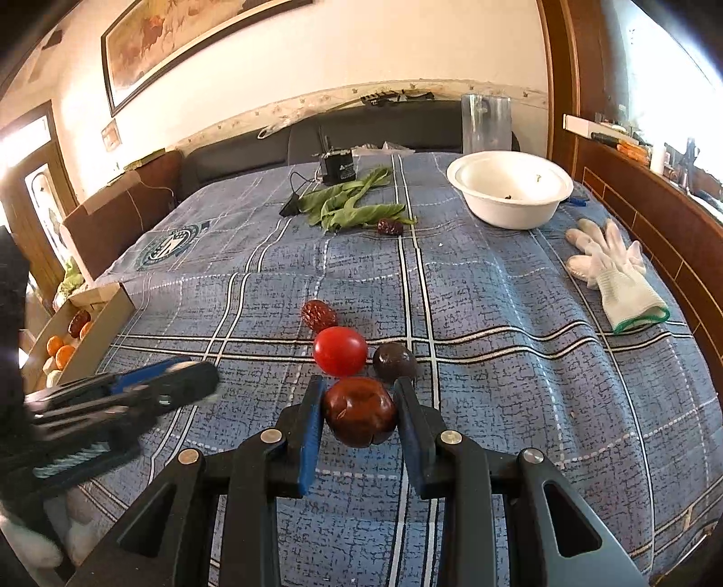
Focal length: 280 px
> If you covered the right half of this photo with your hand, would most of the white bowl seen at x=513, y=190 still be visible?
no
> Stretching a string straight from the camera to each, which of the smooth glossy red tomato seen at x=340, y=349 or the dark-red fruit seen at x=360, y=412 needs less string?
the dark-red fruit
